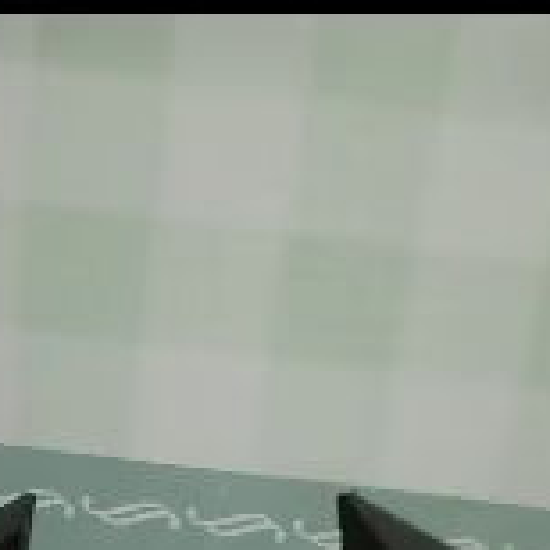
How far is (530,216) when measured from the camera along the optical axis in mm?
261

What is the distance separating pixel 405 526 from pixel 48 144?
150 millimetres

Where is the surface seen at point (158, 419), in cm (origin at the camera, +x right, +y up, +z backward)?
(-3.7, -4.6, -25.8)

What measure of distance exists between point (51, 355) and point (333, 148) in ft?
0.35

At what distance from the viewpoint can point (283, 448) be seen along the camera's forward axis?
10.37 inches

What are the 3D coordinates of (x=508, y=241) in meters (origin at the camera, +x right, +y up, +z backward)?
(0.070, 0.010, -0.262)

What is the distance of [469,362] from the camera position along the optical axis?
0.27 meters

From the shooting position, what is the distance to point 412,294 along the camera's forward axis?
261mm

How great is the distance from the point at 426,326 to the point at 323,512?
0.07 metres

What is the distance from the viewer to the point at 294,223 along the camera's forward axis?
0.25 meters

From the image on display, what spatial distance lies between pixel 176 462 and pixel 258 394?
0.115 feet

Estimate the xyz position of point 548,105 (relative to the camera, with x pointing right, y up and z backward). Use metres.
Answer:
(0.079, 0.049, -0.257)

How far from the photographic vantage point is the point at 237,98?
0.25 m

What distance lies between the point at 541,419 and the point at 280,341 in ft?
0.29

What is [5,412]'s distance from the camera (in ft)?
0.83

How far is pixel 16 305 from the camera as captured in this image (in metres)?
0.25

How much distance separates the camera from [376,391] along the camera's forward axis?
10.39 inches
